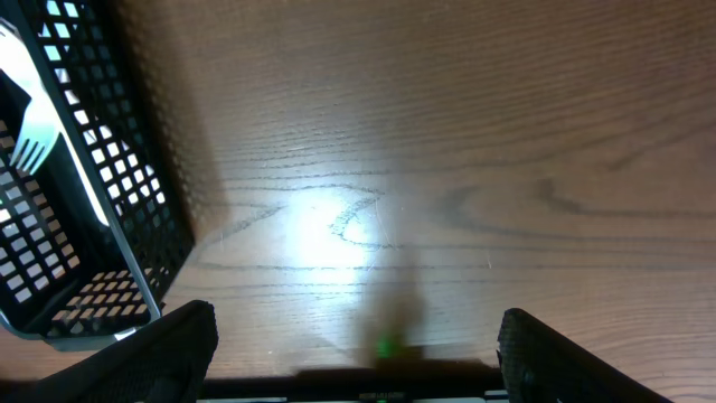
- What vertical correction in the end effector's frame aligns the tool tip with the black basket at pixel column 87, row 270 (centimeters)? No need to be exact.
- 12 cm down
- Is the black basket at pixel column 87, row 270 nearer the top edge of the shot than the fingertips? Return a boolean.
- true
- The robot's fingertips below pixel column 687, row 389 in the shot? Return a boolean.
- false
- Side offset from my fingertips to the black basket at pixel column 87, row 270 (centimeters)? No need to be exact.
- 24 cm left
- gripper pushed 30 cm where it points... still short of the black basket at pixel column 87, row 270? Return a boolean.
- false
